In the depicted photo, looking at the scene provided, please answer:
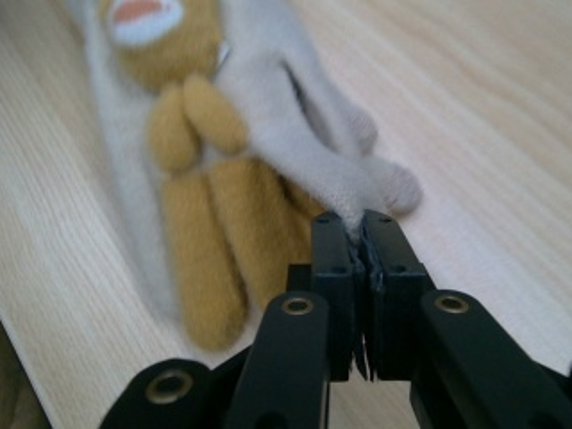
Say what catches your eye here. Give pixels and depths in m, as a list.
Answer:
- glove (297, 115): 0.136 m

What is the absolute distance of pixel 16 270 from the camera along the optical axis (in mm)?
162

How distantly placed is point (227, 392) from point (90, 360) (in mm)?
109

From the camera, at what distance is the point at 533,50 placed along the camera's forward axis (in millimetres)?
197

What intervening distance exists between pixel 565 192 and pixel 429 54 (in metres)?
0.095

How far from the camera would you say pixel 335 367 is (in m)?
0.075

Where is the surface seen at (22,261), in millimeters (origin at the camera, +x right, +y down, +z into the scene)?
(-105, 19, 164)

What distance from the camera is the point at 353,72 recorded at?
19.5 cm

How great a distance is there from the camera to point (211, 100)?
0.142 meters

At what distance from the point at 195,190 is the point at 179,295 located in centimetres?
3.8

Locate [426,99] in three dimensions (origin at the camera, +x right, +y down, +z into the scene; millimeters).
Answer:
(70, -57, 187)

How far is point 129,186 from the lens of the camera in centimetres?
15.1

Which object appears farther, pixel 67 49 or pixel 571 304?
pixel 67 49

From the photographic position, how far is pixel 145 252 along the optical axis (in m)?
0.149

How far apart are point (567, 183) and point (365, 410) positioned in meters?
0.135

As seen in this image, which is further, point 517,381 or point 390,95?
point 390,95

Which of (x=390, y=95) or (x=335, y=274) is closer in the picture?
(x=335, y=274)

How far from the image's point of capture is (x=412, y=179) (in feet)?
0.553
